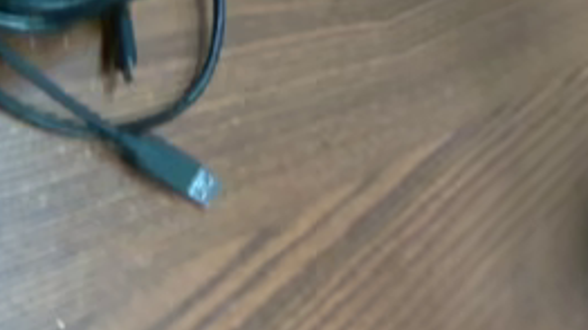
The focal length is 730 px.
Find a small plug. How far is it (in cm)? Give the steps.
Position in the image: (169, 167)
Edge pixels: (124, 139), (215, 194)
Size in the image = sqrt((215 - 124)^2 + (194 - 139)^2) = 106 px
Actual size: about 4.3 cm
Distance = focal length * actual size / size in the image = 730 * 4.3 / 106 = 29.6 cm
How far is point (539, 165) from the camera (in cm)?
46.5
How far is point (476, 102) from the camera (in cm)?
44.1
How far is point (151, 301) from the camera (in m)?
0.267
